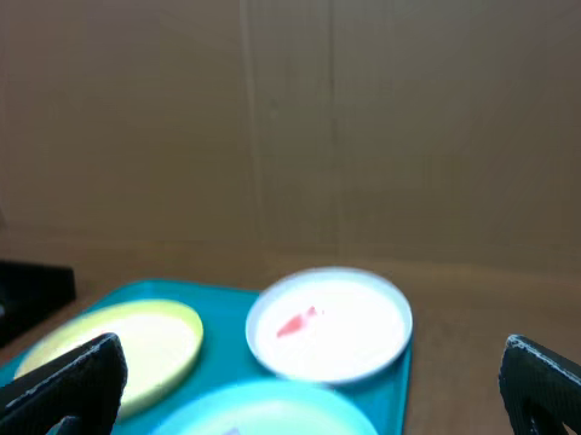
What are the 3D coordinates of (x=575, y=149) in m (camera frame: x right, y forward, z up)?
(0.380, 0.499, 0.091)

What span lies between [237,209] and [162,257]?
0.519ft

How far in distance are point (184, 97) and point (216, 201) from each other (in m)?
0.187

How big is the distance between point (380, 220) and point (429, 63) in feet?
0.795

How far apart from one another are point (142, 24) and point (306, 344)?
1.916ft

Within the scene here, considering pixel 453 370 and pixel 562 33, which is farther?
pixel 562 33

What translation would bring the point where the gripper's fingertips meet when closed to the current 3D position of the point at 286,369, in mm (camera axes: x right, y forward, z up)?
(-9, 302, -119)

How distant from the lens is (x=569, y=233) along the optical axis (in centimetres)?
53.2

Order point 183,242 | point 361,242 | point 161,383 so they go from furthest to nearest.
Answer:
point 183,242 → point 361,242 → point 161,383

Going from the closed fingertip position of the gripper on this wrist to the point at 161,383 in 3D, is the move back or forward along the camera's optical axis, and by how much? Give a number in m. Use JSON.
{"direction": "forward", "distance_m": 0.288}

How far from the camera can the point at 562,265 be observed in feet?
1.799

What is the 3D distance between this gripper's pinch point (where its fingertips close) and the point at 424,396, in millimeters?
320

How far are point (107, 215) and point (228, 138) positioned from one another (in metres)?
0.338

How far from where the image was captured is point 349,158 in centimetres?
61.3

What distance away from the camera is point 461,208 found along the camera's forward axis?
57.5cm

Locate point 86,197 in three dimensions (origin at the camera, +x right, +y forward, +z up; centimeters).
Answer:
(-42.1, 83.2, 4.1)

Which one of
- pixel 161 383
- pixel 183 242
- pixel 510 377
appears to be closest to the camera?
pixel 510 377

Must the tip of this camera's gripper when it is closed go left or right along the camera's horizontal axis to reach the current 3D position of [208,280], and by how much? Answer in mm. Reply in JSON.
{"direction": "left", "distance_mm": 131}

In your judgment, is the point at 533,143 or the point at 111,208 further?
the point at 111,208

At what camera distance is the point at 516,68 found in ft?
1.626

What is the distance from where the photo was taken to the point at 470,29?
0.501 m

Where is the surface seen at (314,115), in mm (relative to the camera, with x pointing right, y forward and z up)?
(37, 611, 159)

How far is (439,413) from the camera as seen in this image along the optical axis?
33.9 centimetres

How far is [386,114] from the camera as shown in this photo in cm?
57.2

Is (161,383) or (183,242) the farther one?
(183,242)

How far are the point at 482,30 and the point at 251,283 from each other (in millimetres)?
475

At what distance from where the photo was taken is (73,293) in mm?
588
